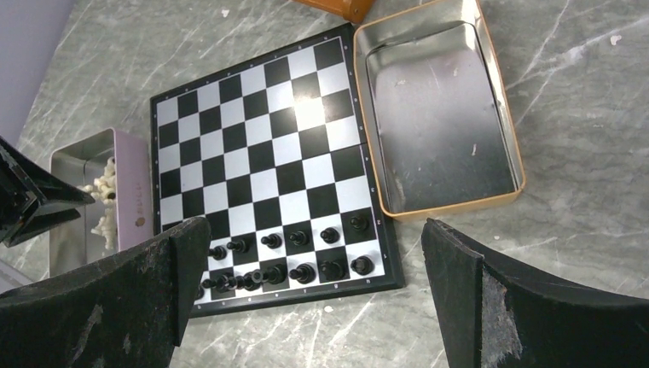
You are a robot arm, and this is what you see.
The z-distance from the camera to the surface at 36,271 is 525 mm.
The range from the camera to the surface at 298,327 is 373 mm.
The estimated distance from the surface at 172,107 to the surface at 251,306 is 268 mm.
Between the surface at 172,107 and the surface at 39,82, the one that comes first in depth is the surface at 172,107.
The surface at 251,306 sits 378 mm from the camera.
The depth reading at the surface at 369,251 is 346 mm.
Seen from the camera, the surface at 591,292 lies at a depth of 73 mm.
